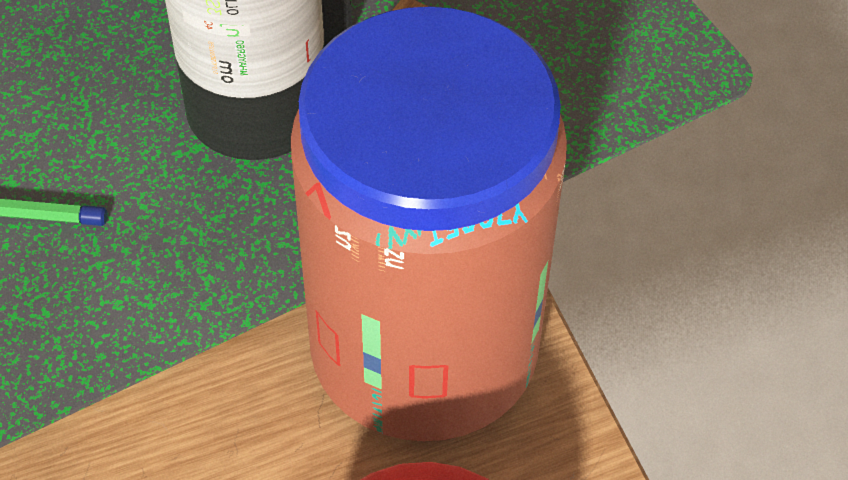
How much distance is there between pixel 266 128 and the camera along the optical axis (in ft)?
2.048

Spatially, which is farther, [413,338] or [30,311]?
[30,311]

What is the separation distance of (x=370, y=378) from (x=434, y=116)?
0.110m

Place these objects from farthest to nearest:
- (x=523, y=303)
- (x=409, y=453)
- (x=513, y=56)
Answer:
1. (x=409, y=453)
2. (x=523, y=303)
3. (x=513, y=56)

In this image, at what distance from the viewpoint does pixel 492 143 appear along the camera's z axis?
460mm

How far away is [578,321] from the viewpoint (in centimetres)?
161.4

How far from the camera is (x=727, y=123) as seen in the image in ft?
5.798

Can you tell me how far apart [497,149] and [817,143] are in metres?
1.363

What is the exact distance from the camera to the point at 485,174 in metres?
0.453

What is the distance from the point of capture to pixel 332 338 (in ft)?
1.735

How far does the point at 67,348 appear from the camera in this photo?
1.928 ft

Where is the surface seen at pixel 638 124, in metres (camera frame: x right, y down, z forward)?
(0.090, -0.049, 0.653)

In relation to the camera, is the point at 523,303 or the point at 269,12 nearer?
the point at 523,303

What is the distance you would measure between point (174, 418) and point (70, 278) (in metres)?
0.075

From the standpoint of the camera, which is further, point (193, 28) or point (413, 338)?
point (193, 28)

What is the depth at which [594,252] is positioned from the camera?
1664 millimetres

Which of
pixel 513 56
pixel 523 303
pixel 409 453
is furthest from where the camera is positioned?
pixel 409 453

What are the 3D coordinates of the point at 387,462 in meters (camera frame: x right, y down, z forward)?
(-0.013, 0.081, 0.565)

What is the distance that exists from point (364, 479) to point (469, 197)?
107mm

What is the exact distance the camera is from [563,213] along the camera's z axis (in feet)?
5.554

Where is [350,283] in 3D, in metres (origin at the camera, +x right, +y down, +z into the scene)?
(-0.023, 0.014, 0.488)

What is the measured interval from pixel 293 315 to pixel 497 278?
14.0 centimetres

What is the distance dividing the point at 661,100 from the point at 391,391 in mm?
203
